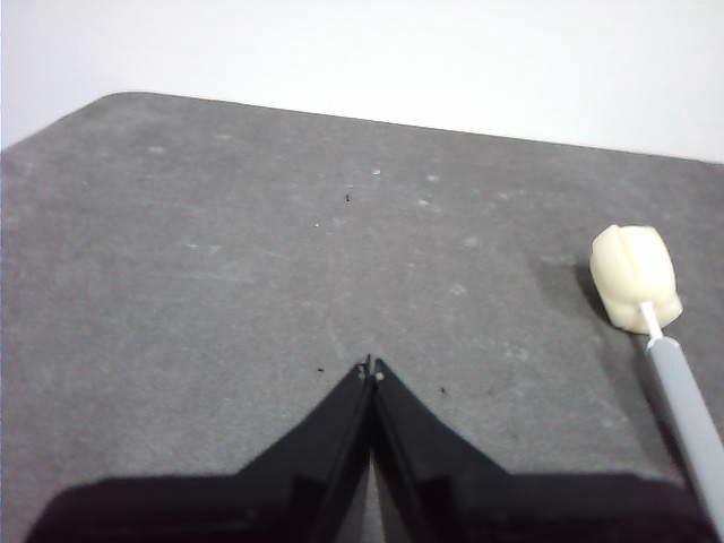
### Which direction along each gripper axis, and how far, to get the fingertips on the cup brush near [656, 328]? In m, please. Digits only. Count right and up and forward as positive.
[0.189, -0.083, 0.192]

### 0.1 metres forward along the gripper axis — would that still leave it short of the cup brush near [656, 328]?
yes

